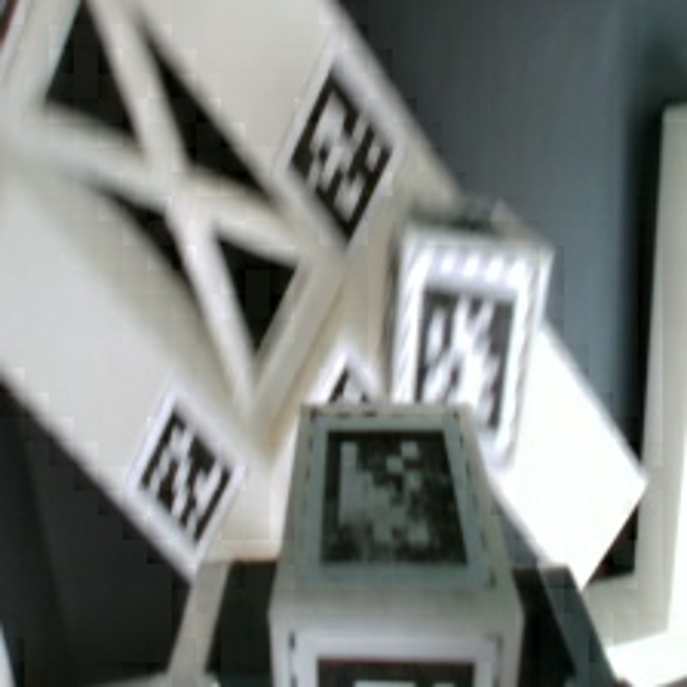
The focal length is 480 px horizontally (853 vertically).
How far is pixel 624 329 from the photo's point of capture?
0.248m

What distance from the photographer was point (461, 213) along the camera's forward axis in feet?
0.420

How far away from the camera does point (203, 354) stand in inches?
6.16

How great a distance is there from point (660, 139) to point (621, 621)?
144mm

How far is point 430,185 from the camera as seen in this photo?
0.133 m

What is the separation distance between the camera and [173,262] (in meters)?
0.226

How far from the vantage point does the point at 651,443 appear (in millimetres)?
250

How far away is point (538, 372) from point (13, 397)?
0.240 m

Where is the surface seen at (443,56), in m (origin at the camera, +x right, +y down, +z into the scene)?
(0.042, -0.071, 0.216)

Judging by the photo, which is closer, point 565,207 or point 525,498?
point 525,498

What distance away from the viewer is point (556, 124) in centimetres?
22.6

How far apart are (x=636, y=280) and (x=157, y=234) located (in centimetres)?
23.2

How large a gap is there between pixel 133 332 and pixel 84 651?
0.186m

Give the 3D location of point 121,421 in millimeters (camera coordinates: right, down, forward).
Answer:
(-67, 14, 143)

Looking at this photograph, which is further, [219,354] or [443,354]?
[219,354]

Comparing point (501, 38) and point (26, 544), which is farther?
point (26, 544)

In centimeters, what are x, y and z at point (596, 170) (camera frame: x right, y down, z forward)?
(11.8, -4.5, 23.1)

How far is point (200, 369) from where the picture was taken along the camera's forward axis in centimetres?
15.0

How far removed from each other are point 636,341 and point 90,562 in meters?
0.293

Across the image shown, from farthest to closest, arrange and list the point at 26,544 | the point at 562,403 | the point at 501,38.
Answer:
1. the point at 26,544
2. the point at 501,38
3. the point at 562,403

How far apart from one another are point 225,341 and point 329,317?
3.3 cm

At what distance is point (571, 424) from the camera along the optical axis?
0.485 ft

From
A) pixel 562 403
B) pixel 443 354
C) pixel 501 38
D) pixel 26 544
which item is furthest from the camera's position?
pixel 26 544
